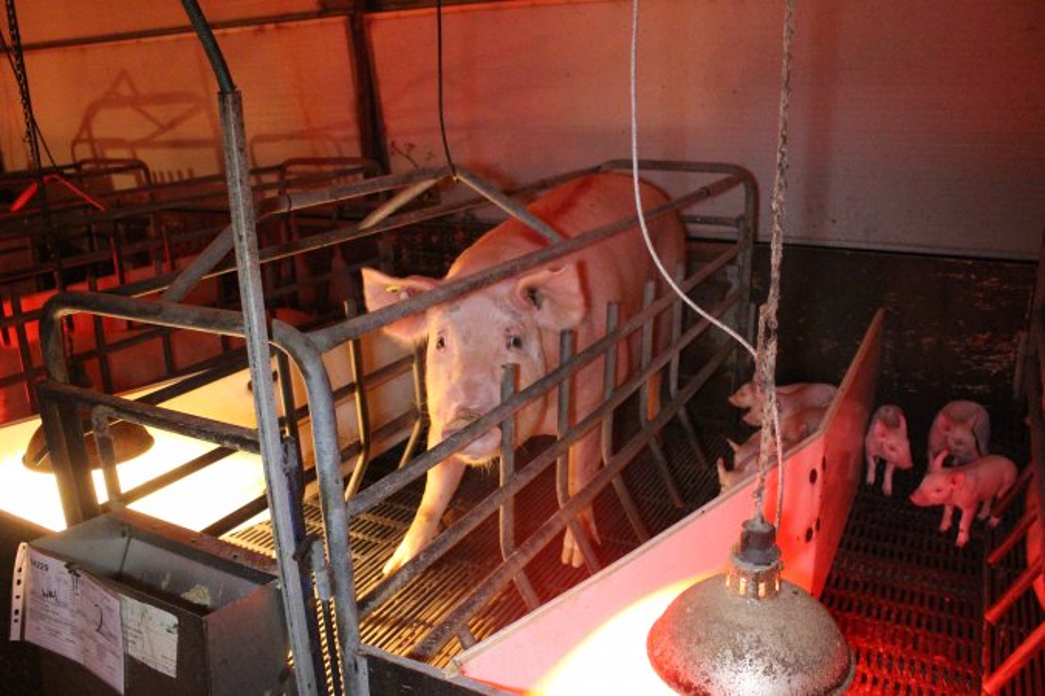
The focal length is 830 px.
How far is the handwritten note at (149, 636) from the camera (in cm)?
163.1
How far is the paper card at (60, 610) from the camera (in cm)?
177.8
